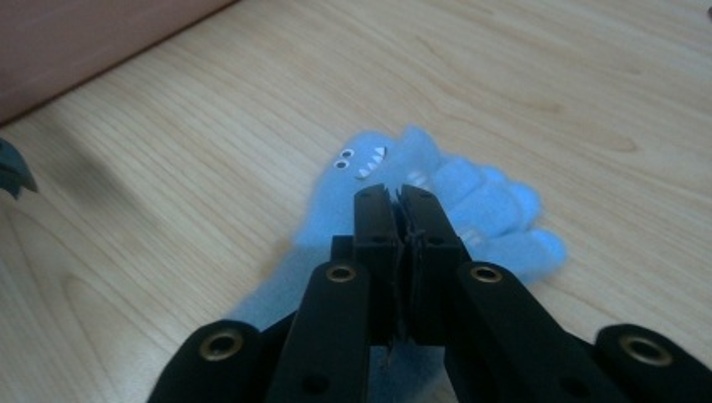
distance the surface at x=56, y=128 and the blue plush toy at x=469, y=197
(Unit: inches) Round it. Digits only.
8
How far away does the blue plush toy at x=469, y=197 sit from the point where this was shot? (Unit: inches) Round it. Digits only.
6
How far does the surface at x=69, y=131 lie from the point of view of this shot? (Unit: inches) Round it. Digits only.
7
Is the surface at x=91, y=350 or the surface at x=486, y=368 the nearer one?
surface at x=486, y=368
For the surface at x=553, y=304 and the surface at x=56, y=128, which is farther from the camera?
surface at x=56, y=128
In this picture, how far from the camera is the surface at x=193, y=182? (Unit: inches) Round it. Digits only.
7
How far away does the surface at x=266, y=293 sit from the point where this was shot? (Unit: inches) Round it. Digits only.
5
